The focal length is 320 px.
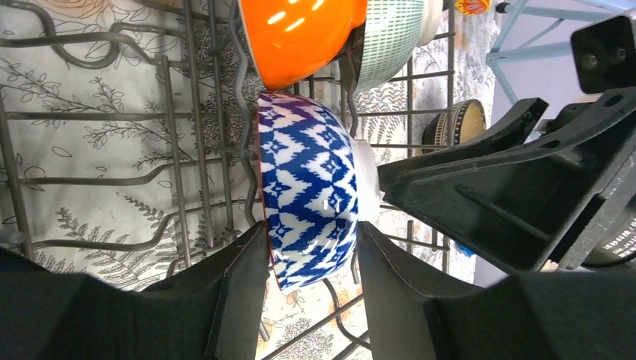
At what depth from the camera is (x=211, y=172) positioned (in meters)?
0.21

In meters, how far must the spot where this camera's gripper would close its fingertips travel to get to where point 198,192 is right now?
0.10

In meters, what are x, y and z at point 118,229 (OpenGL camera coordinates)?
(-0.108, -0.025, -0.173)

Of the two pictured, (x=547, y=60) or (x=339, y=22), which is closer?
(x=339, y=22)

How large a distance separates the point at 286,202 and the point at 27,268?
8.4 centimetres

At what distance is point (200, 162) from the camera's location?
0.654ft

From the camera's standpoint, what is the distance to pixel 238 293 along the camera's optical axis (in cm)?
8.3

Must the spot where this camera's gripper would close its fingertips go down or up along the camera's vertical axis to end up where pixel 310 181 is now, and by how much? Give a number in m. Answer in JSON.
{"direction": "up", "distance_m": 0.020}

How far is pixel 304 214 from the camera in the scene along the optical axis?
13.6cm

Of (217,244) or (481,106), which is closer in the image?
(217,244)

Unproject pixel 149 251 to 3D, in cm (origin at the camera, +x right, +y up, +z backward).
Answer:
(-9.9, -4.0, -18.6)

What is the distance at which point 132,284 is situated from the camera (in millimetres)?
180

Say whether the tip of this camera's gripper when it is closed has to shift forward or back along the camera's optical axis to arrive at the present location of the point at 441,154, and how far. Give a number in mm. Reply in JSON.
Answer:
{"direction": "forward", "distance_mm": 55}

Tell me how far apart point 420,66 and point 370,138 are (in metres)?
0.15

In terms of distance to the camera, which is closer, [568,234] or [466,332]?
[466,332]

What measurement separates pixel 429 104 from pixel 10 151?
0.43 metres

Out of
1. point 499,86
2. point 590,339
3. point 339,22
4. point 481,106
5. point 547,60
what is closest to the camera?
point 590,339

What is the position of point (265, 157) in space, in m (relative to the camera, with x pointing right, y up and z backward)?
(-0.023, 0.011, -0.134)

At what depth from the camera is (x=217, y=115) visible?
20.7 cm

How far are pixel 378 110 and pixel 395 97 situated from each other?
0.134 feet

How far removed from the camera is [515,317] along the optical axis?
3.5 centimetres

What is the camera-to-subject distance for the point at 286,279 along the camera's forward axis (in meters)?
0.15

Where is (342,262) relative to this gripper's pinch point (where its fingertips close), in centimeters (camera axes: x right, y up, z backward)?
(1.3, -2.0, -0.9)

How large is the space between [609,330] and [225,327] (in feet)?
0.22

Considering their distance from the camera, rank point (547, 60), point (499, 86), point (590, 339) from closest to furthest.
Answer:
1. point (590, 339)
2. point (547, 60)
3. point (499, 86)

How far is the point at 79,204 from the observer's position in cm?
15.8

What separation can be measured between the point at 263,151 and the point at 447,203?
0.321 ft
